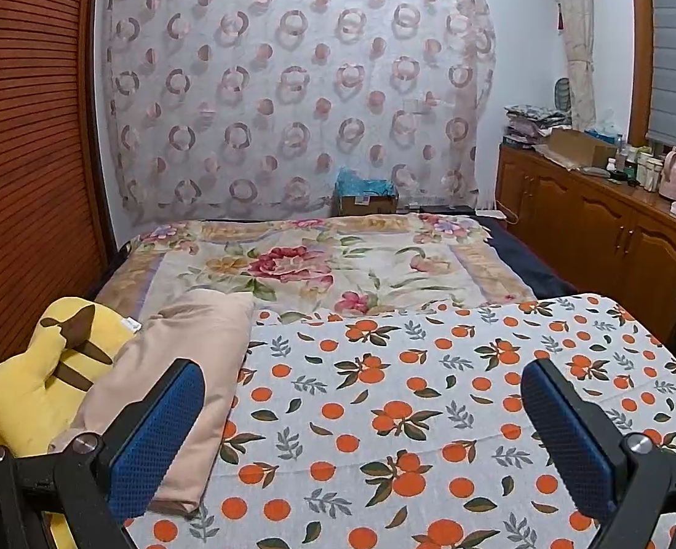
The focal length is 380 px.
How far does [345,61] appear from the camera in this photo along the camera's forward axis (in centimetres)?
187.2

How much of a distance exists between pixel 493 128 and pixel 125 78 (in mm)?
2258

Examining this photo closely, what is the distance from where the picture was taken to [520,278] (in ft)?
3.671

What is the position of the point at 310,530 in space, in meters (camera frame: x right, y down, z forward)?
(-0.023, 0.193, 0.239)

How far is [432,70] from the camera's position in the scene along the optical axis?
1.922 meters

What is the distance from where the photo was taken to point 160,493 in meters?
0.254

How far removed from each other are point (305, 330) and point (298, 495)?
0.737 feet

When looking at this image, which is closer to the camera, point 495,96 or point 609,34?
point 609,34

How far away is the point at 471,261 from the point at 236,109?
1498mm

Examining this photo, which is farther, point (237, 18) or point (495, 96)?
point (495, 96)

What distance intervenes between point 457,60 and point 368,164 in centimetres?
83.7

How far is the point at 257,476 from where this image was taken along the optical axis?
0.924 feet

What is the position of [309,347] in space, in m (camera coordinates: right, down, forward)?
(-0.033, 0.084, 0.438)

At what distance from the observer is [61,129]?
2.787 feet

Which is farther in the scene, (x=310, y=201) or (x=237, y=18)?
(x=310, y=201)

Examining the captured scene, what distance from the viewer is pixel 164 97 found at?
181.0cm

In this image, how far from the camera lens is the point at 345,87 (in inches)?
76.32
